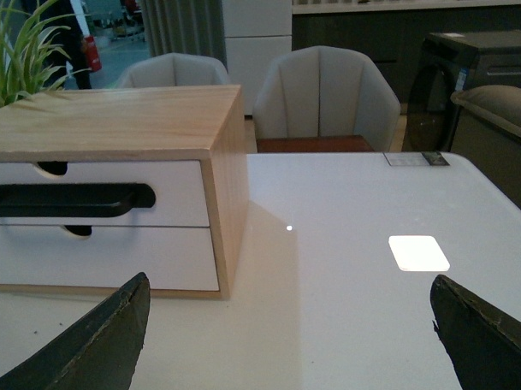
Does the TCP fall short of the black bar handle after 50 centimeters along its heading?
no
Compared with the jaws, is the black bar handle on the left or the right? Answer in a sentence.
Relative to the end effector, the black bar handle falls on the left.
